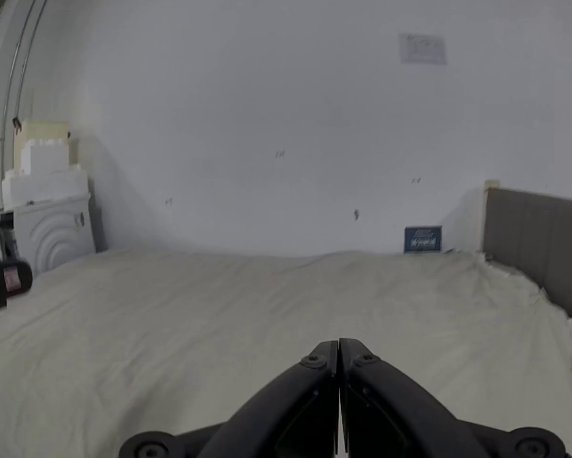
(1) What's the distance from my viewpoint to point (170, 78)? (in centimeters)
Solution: About 126 cm
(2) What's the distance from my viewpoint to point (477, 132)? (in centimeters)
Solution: About 94 cm
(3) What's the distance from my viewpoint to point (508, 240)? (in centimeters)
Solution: About 71 cm
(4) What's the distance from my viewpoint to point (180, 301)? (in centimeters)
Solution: About 78 cm
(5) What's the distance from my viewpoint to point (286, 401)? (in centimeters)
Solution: About 7 cm
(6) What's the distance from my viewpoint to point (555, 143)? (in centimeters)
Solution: About 82 cm
